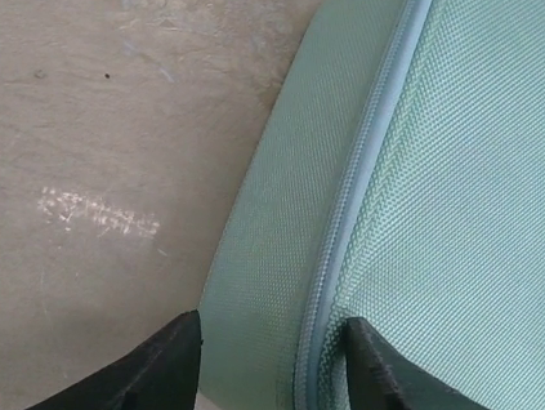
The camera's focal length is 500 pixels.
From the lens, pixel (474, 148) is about 6.5in away.
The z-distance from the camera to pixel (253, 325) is 6.3in.
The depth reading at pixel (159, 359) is 4.1in.
